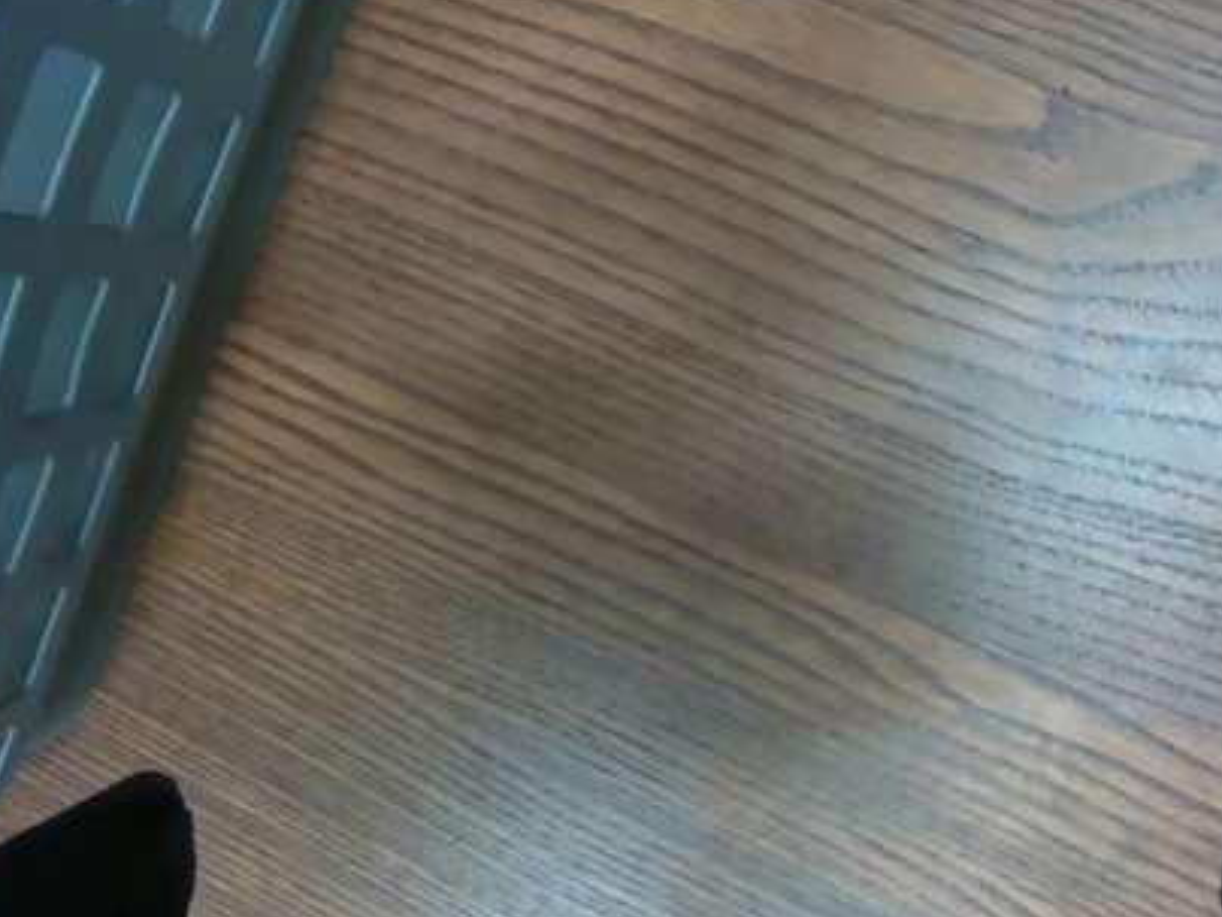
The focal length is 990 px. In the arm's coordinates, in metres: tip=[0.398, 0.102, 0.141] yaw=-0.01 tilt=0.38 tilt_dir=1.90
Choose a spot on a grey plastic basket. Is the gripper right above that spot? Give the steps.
Grey plastic basket: at (13, 104)
Going straight down, the gripper lands at: (769, 560)
Offset right in the image ≈ -0.108 m
Offset up in the image ≈ 0.082 m
Image right, in the arm's axes = (cos(yaw), sin(yaw)) = (cos(-0.01), sin(-0.01)) = (1.000, -0.010)
Image up, in the arm's axes = (-sin(yaw), cos(yaw)) = (0.010, 1.000)
Move = offset right × image right + offset up × image up = -0.108 × (1.000, -0.010) + 0.082 × (0.010, 1.000) = (-0.107, 0.083) m
Target = tip + move = (0.398, 0.102) + (-0.107, 0.083) = (0.291, 0.185) m
Length of the move = √((-0.107)² + 0.083²) = 0.135 m
Lined up (within 0.02 m)? 0.135 ≥ 0.02, so no
